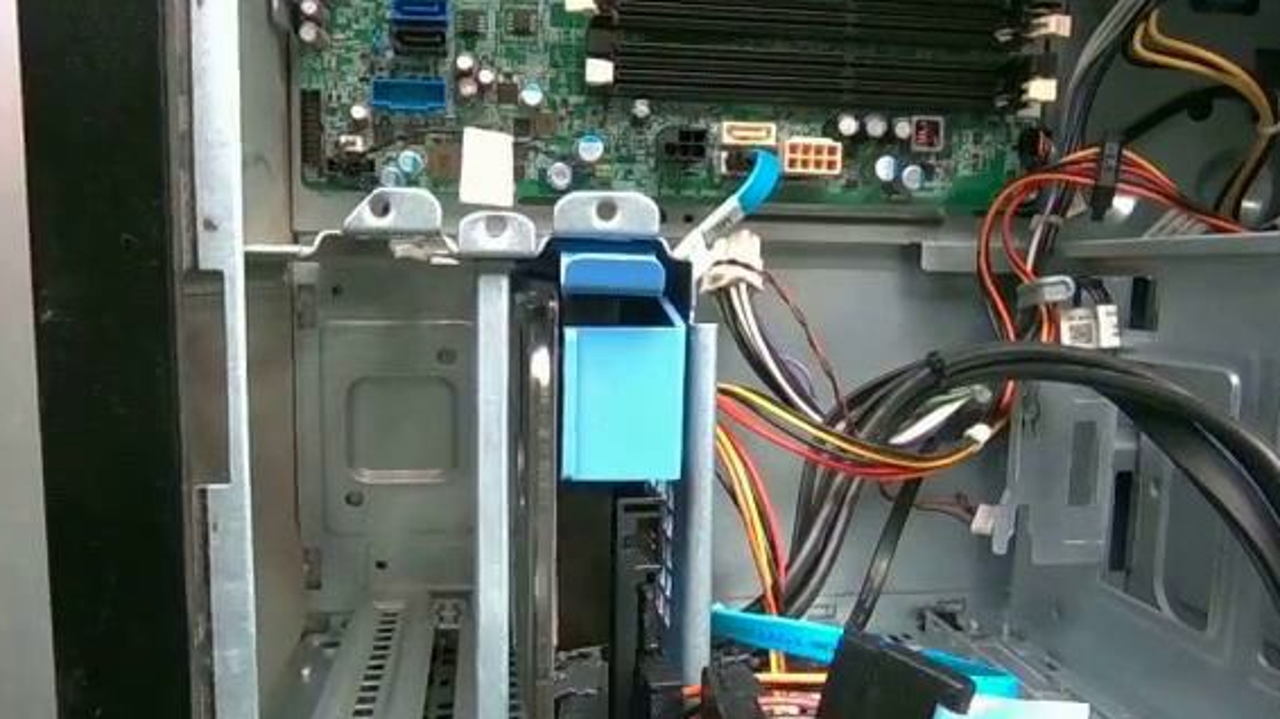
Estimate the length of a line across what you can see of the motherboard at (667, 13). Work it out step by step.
True size ≈ 23.7 cm
Opposite edges: (297, 13), (1054, 13)
Size in the image = 1054 − 297 = 757 px
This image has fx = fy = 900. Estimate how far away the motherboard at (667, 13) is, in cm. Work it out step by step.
Distance = focal length × true size ÷ size in the image = 900 × 23.7 ÷ 757 = 28.2 cm
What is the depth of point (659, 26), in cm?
27.7
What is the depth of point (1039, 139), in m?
0.292
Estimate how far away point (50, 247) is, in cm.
12.2
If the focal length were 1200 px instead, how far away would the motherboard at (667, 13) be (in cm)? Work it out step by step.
Distance = focal length × true size ÷ size in the image = 1200 × 23.7 ÷ 757 = 37.6 cm
